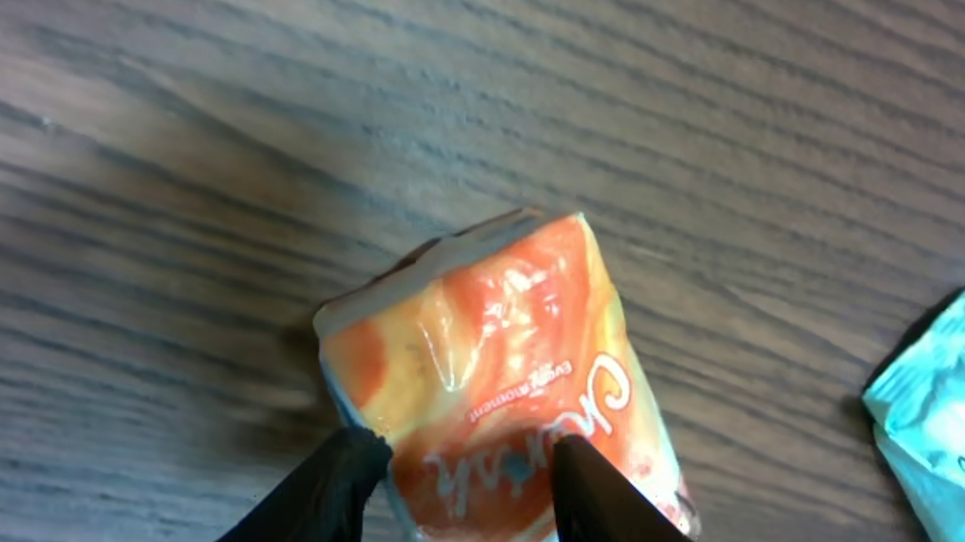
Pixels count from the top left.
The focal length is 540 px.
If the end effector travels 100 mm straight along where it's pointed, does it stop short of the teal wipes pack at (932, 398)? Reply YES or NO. NO.
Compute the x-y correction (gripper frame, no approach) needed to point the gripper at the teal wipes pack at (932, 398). 12.9 cm right and 2.4 cm down.
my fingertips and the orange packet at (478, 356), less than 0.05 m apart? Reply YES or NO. YES.
